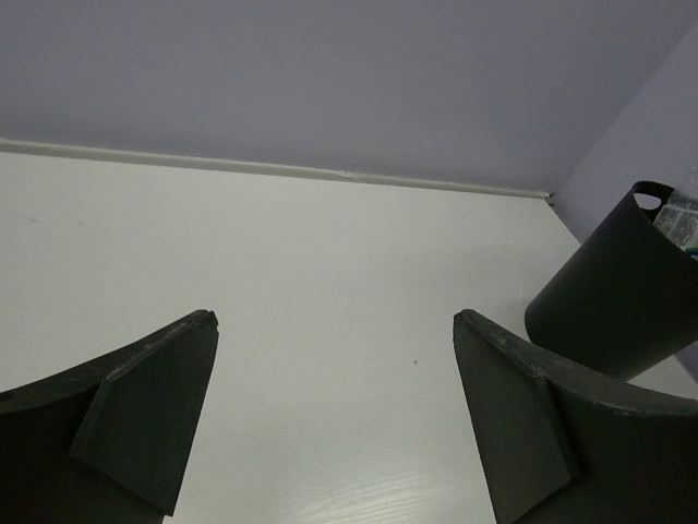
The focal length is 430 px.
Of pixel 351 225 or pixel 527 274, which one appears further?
pixel 527 274

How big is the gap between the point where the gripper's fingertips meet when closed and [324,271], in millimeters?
467

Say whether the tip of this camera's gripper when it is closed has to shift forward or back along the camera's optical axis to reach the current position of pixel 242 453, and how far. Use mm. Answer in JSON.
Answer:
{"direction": "forward", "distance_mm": 266}

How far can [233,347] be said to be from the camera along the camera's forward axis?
489 mm

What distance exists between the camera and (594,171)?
94.8cm

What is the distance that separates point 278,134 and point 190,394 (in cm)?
66.8

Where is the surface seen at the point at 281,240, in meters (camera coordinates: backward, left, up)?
(-0.630, 0.104, 0.040)

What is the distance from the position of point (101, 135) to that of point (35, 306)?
1.064 feet

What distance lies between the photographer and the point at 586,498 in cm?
7.1

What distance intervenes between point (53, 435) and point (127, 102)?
0.685 m

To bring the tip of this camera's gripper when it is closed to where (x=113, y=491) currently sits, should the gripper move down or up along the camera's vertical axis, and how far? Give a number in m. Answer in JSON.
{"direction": "down", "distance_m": 0.029}

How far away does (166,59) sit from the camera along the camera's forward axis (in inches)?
23.50

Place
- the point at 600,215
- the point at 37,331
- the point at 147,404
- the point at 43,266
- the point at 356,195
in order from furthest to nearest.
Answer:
the point at 600,215
the point at 356,195
the point at 43,266
the point at 37,331
the point at 147,404

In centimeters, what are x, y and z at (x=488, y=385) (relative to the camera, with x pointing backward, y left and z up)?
(-11.6, -3.7, -3.2)

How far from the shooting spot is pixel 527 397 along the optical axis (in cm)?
9.1

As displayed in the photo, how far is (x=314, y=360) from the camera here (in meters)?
0.511

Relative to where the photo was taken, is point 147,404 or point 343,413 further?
point 343,413

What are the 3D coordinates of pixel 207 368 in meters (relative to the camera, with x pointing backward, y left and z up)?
(-0.141, 0.048, -0.033)

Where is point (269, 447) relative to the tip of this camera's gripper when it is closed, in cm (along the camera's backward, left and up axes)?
(-27.8, 7.7, -16.4)

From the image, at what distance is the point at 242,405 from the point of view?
17.60 inches

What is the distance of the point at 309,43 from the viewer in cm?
62.8

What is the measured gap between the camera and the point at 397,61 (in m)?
0.685

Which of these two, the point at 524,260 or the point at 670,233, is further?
the point at 524,260

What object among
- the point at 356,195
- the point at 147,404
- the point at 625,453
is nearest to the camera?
the point at 625,453

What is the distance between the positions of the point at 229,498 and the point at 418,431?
216mm

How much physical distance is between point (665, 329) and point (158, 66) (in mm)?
753

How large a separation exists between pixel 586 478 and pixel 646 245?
20.41 inches
